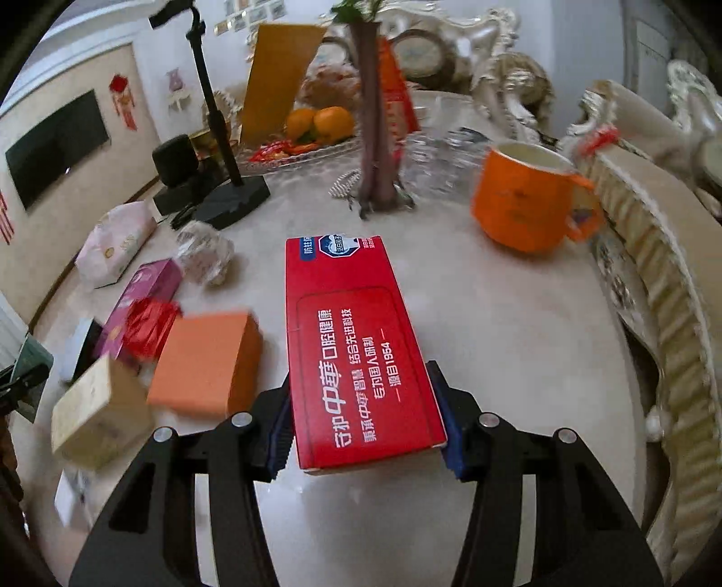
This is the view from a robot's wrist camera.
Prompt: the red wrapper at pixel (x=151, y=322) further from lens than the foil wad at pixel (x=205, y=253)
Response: No.

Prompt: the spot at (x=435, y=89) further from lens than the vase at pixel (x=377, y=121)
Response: Yes.

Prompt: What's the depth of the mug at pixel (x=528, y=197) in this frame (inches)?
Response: Its depth is about 6.6 inches.

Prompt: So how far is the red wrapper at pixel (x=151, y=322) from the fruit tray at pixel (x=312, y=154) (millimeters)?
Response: Roughly 307 millimeters in a straight line.

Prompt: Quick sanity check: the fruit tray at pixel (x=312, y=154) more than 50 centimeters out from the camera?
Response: No.

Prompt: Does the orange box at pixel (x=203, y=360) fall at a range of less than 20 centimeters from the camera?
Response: Yes.

